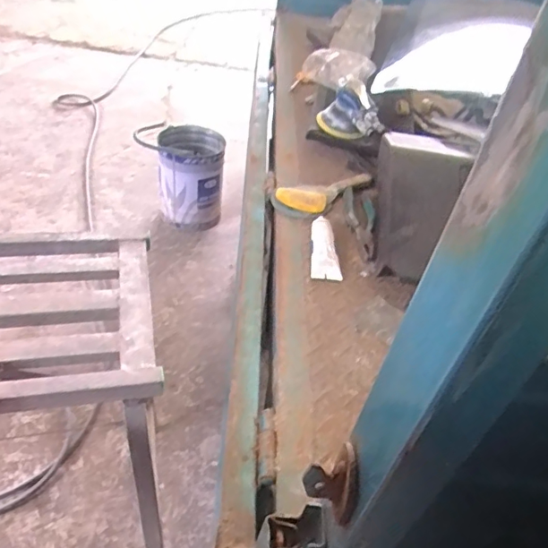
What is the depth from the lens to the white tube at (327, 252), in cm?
88.9
